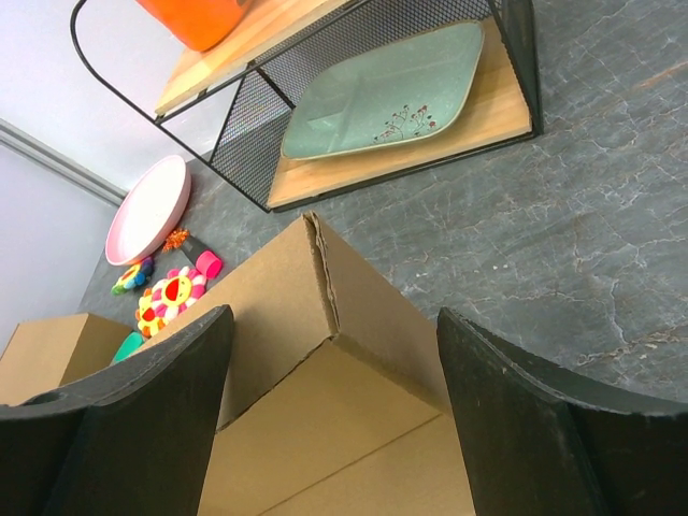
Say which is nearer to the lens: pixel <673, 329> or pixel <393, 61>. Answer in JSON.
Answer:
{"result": "pixel <673, 329>"}
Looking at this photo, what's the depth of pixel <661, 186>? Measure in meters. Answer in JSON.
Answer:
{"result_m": 0.256}
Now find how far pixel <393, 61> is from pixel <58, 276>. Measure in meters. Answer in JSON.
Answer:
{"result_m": 0.706}
